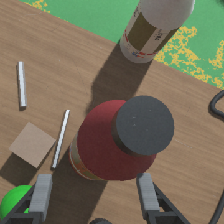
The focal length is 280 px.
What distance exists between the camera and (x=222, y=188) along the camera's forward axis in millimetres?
328

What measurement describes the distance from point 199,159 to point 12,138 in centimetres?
21.3

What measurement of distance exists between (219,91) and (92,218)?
21.8 cm

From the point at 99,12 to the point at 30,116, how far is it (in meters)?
0.155

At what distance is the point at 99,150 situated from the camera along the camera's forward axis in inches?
6.54

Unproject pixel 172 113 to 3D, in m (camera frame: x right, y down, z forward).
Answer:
(0.072, 0.002, 0.337)

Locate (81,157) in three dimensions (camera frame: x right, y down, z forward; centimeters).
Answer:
(-2.1, 3.2, 19.3)

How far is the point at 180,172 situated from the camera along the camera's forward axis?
32.2cm

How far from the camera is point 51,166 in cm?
29.0

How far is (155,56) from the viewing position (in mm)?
350

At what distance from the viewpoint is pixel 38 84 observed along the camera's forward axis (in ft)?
1.017

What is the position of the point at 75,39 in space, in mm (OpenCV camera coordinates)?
(-43, -86, 332)

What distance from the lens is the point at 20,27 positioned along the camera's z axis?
1.053 feet

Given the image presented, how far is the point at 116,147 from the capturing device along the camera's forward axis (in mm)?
154

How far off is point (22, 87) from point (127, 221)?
18.2 centimetres

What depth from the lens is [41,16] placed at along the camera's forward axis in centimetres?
33.0
